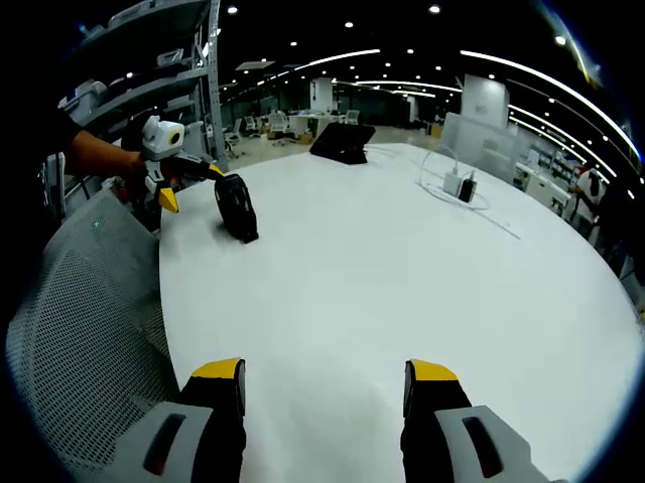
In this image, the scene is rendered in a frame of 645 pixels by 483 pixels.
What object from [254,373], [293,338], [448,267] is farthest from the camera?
[448,267]

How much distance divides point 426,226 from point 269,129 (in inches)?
187.01

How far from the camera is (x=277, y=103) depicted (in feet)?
14.78

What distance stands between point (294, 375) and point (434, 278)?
195 mm

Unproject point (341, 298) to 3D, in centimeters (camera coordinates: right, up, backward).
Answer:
(1.8, -4.4, -22.0)

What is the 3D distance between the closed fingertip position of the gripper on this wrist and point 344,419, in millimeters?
64

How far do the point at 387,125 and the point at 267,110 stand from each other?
3.19 meters

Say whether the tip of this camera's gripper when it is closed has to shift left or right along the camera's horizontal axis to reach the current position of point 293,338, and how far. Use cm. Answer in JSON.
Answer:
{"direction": "left", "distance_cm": 3.2}

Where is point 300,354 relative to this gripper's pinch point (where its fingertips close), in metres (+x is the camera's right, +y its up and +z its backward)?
(-0.025, -0.025, -0.046)

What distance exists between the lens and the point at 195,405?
0.06m

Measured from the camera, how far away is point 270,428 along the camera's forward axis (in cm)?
12.0

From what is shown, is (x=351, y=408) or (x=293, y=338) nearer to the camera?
(x=351, y=408)

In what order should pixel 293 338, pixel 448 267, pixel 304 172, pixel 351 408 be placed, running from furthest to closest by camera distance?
pixel 304 172, pixel 448 267, pixel 293 338, pixel 351 408

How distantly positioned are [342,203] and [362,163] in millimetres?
291

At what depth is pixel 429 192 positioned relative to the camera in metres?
0.44

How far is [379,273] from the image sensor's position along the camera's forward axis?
0.25 metres

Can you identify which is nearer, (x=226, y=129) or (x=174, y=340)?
(x=174, y=340)

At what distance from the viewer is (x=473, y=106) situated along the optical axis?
301.1 centimetres

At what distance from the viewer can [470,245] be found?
29.0cm

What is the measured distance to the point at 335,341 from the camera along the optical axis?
7.15 inches

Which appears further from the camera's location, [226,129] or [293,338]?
[226,129]

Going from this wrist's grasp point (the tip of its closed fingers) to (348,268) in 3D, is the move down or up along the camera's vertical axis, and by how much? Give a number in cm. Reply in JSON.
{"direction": "up", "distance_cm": 4.7}

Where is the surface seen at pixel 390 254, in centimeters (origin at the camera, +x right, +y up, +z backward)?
(8.8, 0.3, -27.4)

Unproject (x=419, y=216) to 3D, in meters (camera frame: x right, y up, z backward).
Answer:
(0.171, 0.070, -0.351)

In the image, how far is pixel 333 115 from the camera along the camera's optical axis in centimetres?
380.3

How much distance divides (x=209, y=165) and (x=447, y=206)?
507 millimetres

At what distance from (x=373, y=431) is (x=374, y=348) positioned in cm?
7.6
